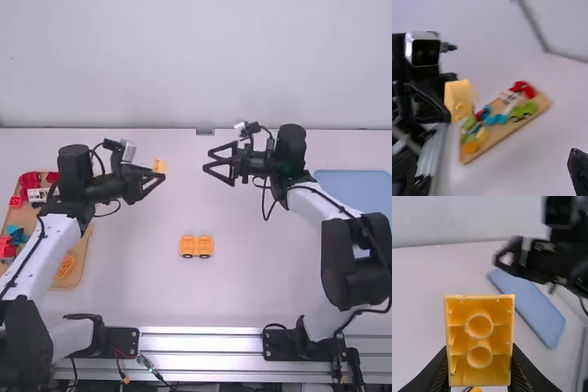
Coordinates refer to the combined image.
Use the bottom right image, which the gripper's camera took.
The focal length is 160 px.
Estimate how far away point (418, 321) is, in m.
0.370
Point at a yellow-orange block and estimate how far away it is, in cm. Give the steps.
Pixel: (479, 340)
Opposite edges: (446, 341), (513, 340)
Apparent size = √((513 - 446)² + (341 - 340)²) = 67 px
True size ≈ 3.3 cm
Distance = focal length · true size / apparent size = 160 · 3.3 / 67 = 7.9 cm
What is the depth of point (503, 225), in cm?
83.4
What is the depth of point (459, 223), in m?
0.600
